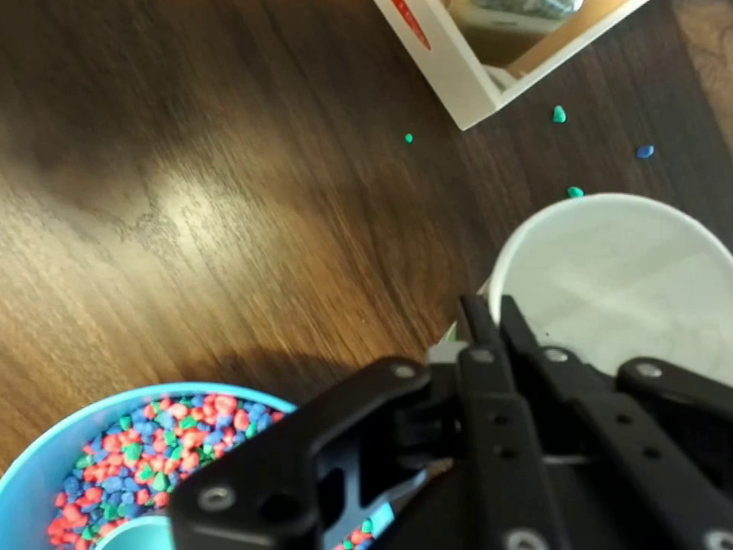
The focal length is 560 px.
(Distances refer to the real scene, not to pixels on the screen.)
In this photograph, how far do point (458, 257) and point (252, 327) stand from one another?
11.4cm

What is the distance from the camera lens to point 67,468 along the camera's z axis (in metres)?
0.253

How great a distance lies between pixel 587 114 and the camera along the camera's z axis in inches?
11.51

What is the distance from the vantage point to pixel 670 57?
293 mm

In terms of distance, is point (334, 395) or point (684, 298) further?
point (684, 298)

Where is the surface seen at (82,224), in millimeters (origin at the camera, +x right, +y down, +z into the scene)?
(-138, -25, 278)

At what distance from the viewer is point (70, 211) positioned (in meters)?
0.277

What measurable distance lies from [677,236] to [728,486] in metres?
0.098

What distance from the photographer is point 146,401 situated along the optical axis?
0.236 m

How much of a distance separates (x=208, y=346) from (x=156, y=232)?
0.063 m

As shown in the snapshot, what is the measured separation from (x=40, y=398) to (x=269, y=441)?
24.0 cm

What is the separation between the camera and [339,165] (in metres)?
0.285

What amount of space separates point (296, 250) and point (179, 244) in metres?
0.058

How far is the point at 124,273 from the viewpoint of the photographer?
11.10 inches

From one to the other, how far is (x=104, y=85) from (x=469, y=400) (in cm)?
24.9

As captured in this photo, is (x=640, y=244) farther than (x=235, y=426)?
No

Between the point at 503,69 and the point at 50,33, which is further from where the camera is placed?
the point at 50,33

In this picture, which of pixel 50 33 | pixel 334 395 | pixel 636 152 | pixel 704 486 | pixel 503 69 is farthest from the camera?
pixel 636 152

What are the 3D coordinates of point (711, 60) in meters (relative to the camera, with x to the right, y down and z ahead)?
(0.184, -0.115, 0.295)

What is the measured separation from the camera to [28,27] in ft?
0.872

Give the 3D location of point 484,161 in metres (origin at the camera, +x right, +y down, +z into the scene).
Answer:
(0.062, -0.059, 0.291)

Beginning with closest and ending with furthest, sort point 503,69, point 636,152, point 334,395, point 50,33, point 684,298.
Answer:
point 334,395 < point 684,298 < point 503,69 < point 50,33 < point 636,152

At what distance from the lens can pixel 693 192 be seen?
0.303 meters
